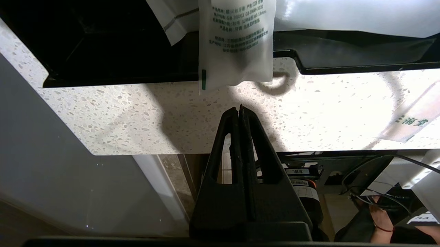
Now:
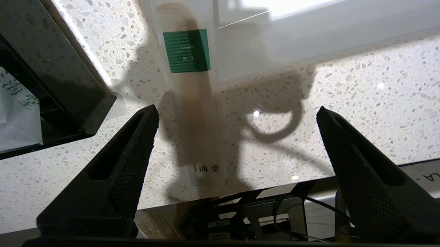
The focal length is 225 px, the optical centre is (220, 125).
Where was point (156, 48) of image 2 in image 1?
out of view
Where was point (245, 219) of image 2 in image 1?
[320, 170]
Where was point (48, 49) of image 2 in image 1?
out of view
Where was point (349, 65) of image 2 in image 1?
out of view
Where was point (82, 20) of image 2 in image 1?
out of view
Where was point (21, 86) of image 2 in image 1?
out of view
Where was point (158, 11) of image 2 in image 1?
out of view
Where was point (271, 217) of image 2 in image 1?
[345, 173]
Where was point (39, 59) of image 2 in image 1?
out of view
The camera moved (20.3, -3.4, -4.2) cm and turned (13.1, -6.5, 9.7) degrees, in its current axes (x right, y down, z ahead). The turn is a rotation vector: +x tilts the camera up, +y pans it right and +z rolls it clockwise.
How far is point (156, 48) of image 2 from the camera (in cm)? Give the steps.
Same point in image 1: out of view, so can't triangulate
Estimated depth ≈ 15.3 cm
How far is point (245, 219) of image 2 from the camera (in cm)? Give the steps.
Same point in image 1: (320, 170)
Lens distortion: small
Corrected for the turn = (320, 170) rotated by (-13.1, 6.5, -9.7) degrees = (373, 209)
Disparity in x = 373 - 245 = 128 px
Pixels from centre = 373 - 220 = 153 px
Depth = (focal length * move right - pixels from centre * move ahead) / disparity = (225 * 20.3 - 153 * (-4.2)) / 128 = (4567.5 - (-642.6)) / 128 = 5210.1 / 128 = 40.7 cm
